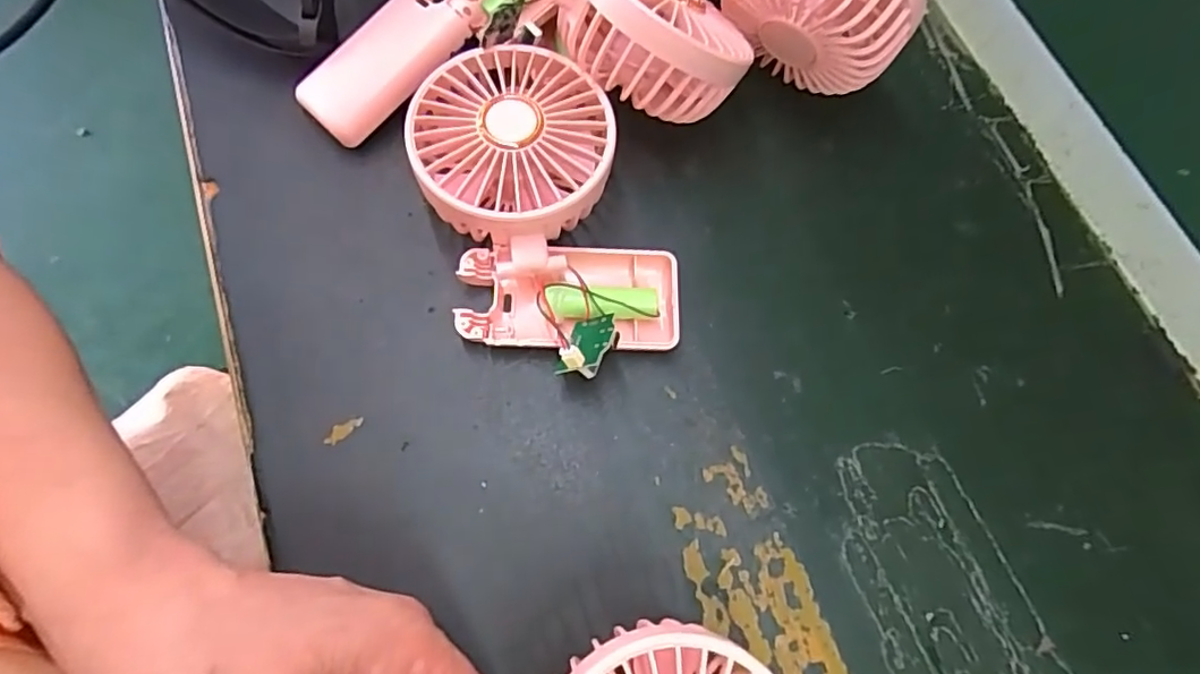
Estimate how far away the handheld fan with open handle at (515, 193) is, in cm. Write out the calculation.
Opposite edges: (495, 45), (587, 374)
Real span ~ 14.9 cm
Span in pixels = sqrt((587 - 495)**2 + (374 - 45)**2) = 342 px
Focal length ~ 670 px
Depth = focal length * real span / span in pixels = 670 * 14.9 / 342 = 29.2 cm
